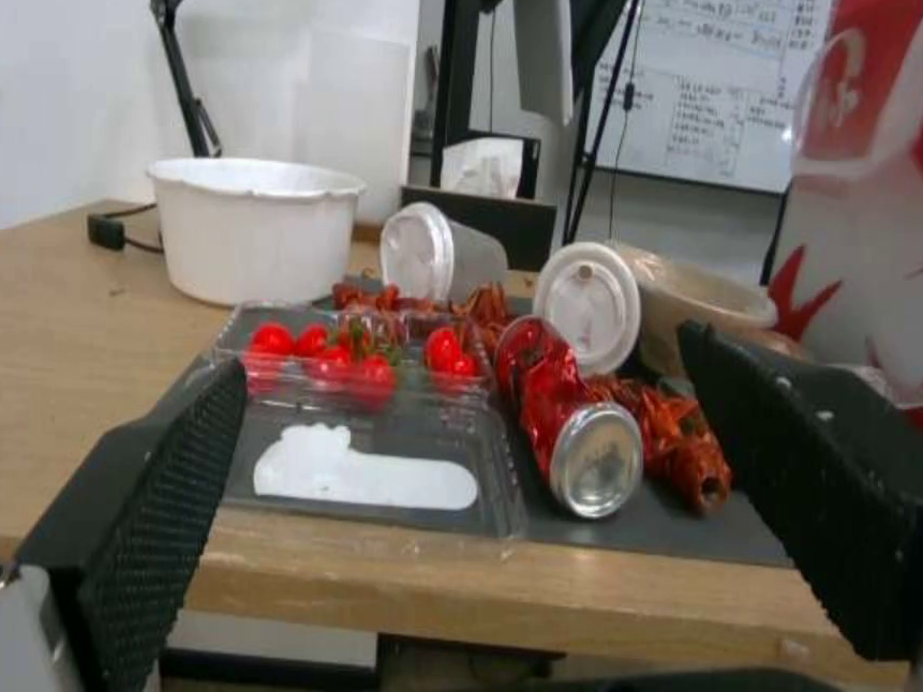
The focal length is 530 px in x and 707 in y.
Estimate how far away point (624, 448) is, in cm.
27.3
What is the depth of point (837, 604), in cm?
7.8
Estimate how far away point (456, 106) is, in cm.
98.7
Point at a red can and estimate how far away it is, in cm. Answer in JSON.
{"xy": [571, 418], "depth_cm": 27.1}
